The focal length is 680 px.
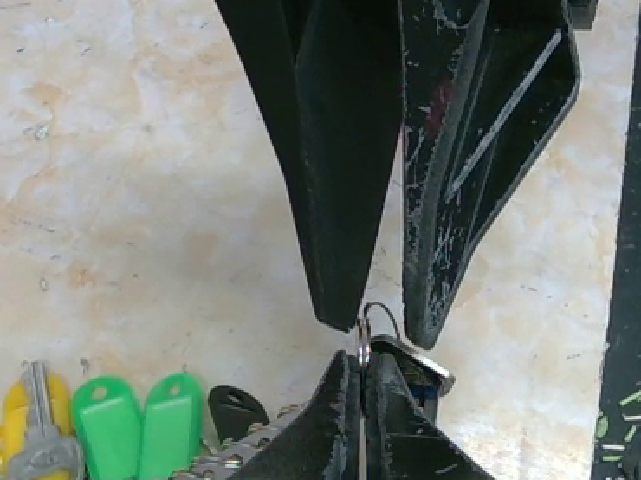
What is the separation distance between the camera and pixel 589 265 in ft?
0.887

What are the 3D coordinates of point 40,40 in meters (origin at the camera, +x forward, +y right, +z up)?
(0.367, -0.145, 0.103)

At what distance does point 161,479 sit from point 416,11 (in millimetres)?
168

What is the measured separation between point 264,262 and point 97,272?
6.7 cm

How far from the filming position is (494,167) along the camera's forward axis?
0.167 m

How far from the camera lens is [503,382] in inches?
9.56

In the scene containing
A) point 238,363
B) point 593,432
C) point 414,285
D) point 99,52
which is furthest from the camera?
point 99,52

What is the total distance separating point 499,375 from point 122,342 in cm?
14.3

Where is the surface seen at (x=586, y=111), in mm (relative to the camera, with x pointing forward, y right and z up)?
(320, 127, 61)

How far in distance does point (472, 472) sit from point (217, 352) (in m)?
0.184

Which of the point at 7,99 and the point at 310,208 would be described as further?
the point at 7,99

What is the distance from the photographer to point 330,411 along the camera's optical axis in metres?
0.108

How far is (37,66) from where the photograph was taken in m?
0.355

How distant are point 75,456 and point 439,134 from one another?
173 millimetres

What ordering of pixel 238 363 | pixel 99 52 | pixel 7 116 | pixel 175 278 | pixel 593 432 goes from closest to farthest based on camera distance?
pixel 593 432, pixel 238 363, pixel 175 278, pixel 7 116, pixel 99 52

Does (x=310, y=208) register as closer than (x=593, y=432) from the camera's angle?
Yes

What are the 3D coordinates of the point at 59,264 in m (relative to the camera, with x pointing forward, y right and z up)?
(0.283, -0.106, -0.010)

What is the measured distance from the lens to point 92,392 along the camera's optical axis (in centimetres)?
24.3

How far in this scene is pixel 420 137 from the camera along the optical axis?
133 millimetres

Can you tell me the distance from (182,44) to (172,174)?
8.9 centimetres

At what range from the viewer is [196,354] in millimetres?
256

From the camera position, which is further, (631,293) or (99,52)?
(99,52)

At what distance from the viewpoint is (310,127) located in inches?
5.71
